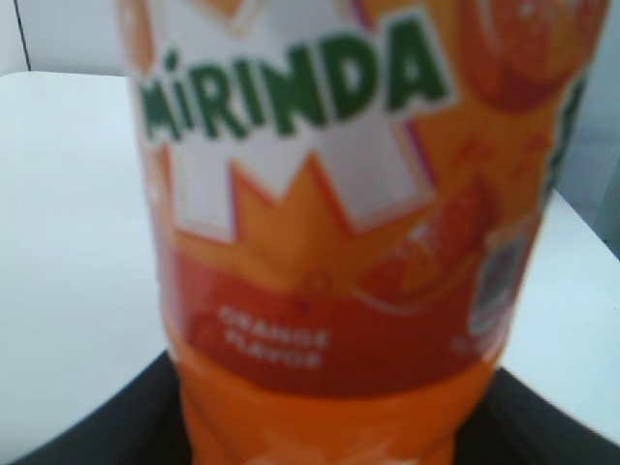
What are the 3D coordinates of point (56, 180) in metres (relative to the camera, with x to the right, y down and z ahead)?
(-0.196, -0.028, 0.373)

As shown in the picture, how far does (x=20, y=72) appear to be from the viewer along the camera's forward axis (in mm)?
636

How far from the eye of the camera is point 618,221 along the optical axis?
728mm

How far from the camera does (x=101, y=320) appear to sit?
0.244m

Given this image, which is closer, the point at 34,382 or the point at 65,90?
the point at 34,382

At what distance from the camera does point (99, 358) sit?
223 millimetres

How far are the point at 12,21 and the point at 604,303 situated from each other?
718mm

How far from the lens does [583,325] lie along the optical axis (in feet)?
0.894

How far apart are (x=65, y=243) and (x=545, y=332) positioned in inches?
11.33

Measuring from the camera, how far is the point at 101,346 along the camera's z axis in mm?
229

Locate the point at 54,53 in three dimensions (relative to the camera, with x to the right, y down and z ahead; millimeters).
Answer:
(-345, -220, 650)

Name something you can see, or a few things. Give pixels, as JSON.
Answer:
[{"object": "label", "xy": [321, 193]}]

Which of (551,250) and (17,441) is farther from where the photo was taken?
(551,250)

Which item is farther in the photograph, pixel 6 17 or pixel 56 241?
pixel 6 17

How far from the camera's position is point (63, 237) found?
0.305 metres

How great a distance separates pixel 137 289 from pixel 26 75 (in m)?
0.501

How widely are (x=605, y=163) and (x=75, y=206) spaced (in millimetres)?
669

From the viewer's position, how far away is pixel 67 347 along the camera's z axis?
0.226 m
